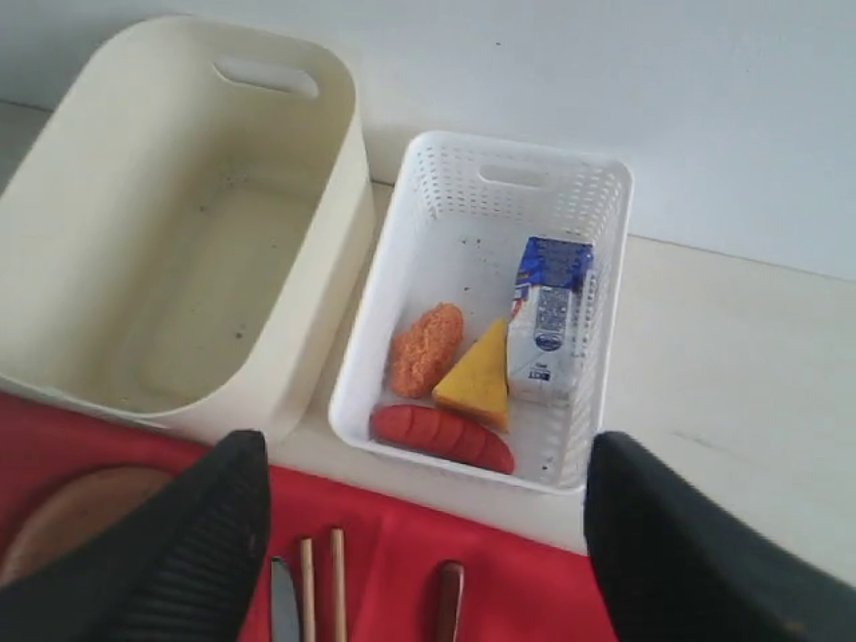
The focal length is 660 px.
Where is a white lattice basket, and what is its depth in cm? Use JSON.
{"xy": [471, 197], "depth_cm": 48.6}
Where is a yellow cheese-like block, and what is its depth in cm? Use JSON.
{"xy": [474, 388], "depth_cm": 42.1}
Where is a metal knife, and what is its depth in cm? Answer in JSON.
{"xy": [284, 598], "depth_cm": 40.8}
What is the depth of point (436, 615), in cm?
39.5
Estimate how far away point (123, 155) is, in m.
0.45
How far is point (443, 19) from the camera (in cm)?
35.7
